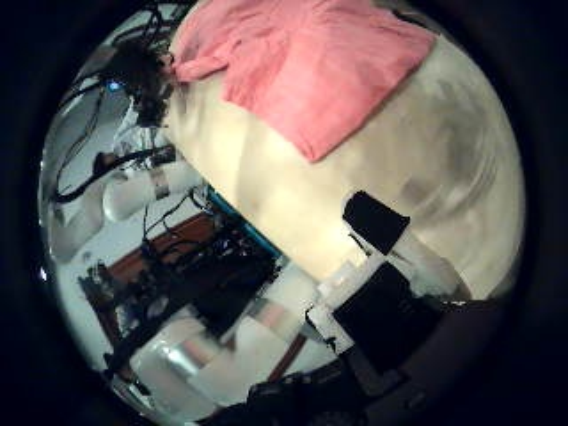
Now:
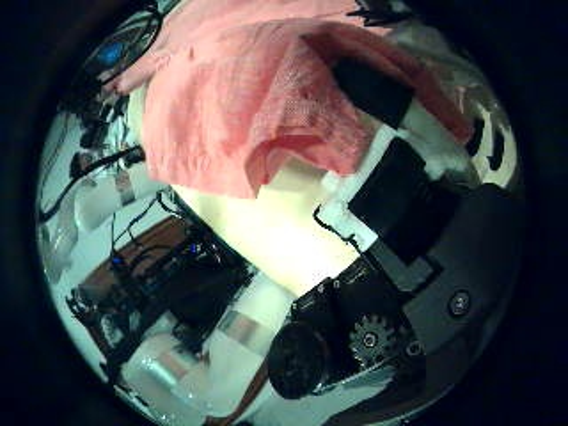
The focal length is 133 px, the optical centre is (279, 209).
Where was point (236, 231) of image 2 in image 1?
[273, 220]
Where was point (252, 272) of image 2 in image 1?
[281, 265]
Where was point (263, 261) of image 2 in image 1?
[296, 250]
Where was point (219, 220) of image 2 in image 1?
[256, 211]
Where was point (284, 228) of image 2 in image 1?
[321, 214]
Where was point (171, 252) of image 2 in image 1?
[204, 243]
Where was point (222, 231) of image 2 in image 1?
[258, 222]
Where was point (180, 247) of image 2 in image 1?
[213, 238]
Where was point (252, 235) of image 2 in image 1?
[289, 223]
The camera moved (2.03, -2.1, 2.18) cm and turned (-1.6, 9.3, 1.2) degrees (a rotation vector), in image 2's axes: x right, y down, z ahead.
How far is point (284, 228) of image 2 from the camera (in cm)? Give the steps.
Same point in image 1: (321, 214)
Lens distortion: small
Corrected for the turn = (321, 214) rotated by (1.6, -9.3, -1.2) degrees = (298, 210)
Shift in y = 210 - 228 = -18 px
Pixels from centre = 210 - 209 = 1 px
Depth = (focal length * move down - pixels from centre * move ahead) / shift = (133 * (-2.1) - 1 * 2.18) / (-18) = (-279.3 - 2.18) / (-18) = -281.48 / (-18) = 15.6 cm
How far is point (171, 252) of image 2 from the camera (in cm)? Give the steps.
Same point in image 1: (204, 243)
Lens distortion: too large to triangulate
Estimated depth ≈ 25.1 cm
